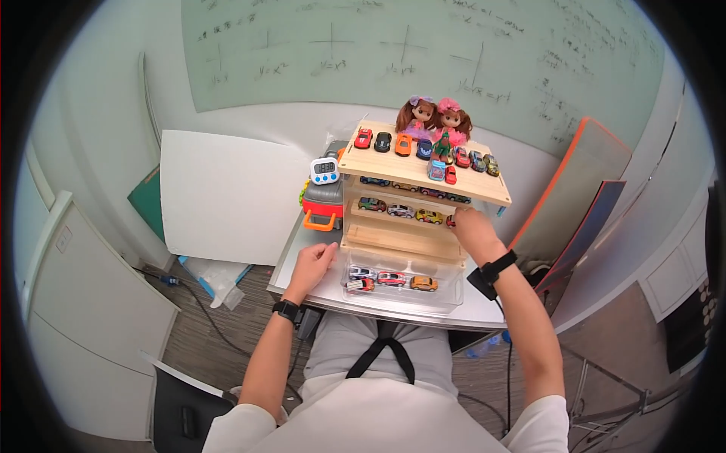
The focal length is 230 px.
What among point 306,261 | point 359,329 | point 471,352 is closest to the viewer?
point 306,261

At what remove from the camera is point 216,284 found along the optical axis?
3.588 ft

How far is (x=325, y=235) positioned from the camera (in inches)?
22.94

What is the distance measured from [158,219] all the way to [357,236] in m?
1.124

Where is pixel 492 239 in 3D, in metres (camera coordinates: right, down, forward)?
(0.211, 0.001, 0.359)

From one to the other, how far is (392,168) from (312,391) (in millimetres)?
492

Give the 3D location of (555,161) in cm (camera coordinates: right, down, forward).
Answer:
(88.1, -36.5, 78.5)

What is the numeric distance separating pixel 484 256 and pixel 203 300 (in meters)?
1.373

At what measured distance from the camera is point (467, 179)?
1.284 ft

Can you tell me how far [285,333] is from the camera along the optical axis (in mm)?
396

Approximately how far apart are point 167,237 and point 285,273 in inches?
38.45

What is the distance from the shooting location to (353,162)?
394 millimetres

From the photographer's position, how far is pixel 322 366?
47.3 centimetres

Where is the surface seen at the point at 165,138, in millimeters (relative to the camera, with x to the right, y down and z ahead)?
(-947, -467, 686)

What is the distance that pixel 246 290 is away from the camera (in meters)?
1.133

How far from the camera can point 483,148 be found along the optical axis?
1.534 feet

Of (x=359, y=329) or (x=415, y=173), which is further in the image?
(x=359, y=329)

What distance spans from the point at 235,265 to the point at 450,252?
3.882 ft

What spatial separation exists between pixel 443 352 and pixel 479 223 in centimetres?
38.2

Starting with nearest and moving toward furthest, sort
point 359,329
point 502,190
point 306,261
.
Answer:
point 502,190, point 306,261, point 359,329

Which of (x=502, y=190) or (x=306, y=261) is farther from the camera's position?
(x=306, y=261)

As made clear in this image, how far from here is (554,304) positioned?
114.5 cm
